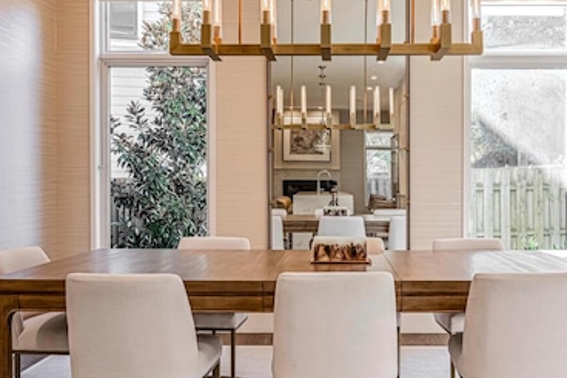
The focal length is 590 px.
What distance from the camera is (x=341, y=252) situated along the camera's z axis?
2.59 metres

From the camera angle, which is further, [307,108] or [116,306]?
[307,108]

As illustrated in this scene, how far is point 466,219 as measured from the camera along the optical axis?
4.30 m

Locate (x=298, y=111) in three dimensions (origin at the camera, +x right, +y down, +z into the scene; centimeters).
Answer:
(12, -57, 440)

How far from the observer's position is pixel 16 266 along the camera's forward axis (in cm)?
266

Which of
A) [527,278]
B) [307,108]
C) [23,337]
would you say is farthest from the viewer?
[307,108]

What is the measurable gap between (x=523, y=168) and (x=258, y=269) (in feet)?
9.27

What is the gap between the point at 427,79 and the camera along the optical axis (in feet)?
14.2

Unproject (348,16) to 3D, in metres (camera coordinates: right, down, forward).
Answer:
(0.49, -1.29, 4.38)

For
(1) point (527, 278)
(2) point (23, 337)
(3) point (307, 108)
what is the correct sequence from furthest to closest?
(3) point (307, 108) → (2) point (23, 337) → (1) point (527, 278)

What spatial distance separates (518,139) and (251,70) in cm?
210

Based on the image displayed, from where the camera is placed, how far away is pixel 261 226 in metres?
4.45

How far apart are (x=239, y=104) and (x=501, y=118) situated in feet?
6.56

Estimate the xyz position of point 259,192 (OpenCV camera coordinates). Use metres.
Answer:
(-0.17, 0.02, 4.45)

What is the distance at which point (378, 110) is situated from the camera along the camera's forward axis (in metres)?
4.31

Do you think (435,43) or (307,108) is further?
(307,108)

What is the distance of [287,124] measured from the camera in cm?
438

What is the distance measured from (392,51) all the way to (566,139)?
2493 millimetres

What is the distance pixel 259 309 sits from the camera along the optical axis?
218 centimetres

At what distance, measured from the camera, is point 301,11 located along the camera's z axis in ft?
14.5

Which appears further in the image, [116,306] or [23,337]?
[23,337]

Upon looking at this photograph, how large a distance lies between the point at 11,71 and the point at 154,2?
1226mm

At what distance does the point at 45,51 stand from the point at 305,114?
1.93 metres
